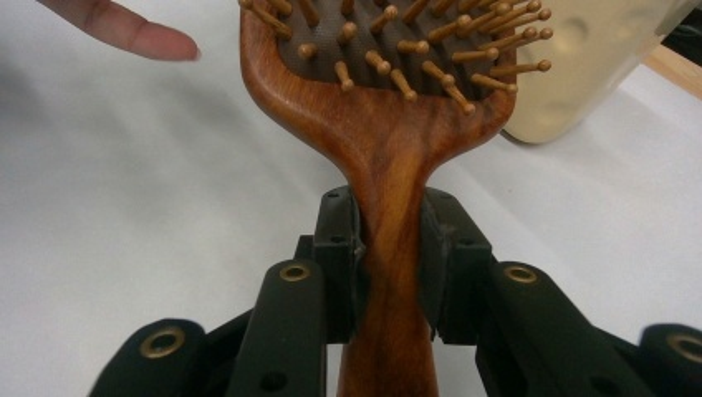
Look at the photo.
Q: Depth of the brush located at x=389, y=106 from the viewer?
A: 0.087 meters
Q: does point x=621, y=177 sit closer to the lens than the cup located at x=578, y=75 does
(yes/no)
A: no
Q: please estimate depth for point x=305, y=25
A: 0.087 meters
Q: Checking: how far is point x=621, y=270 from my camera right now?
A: 0.202 meters
